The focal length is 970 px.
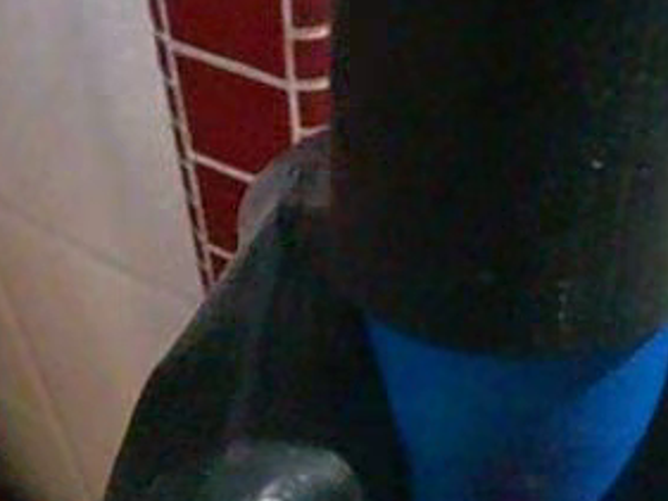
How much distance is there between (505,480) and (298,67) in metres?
0.228

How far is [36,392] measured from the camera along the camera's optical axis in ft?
2.189

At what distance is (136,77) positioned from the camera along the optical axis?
13.51 inches

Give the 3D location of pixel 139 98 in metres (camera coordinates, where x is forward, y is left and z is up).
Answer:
(0.352, 0.071, 0.056)

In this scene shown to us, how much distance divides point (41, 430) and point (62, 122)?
1.260 feet

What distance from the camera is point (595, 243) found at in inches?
2.14

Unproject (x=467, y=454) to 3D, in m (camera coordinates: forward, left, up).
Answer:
(0.062, -0.008, -0.013)

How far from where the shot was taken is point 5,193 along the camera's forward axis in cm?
48.4

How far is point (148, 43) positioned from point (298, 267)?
274mm

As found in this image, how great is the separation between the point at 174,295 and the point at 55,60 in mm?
124

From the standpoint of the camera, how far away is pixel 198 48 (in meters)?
0.301

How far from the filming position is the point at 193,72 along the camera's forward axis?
0.312 metres

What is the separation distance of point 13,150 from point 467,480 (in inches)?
16.47

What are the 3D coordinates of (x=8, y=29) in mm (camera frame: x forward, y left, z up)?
(377, 127, 87)

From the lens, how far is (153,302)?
46.2cm

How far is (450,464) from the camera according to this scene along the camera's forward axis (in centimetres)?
6.3

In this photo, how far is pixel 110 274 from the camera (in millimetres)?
470
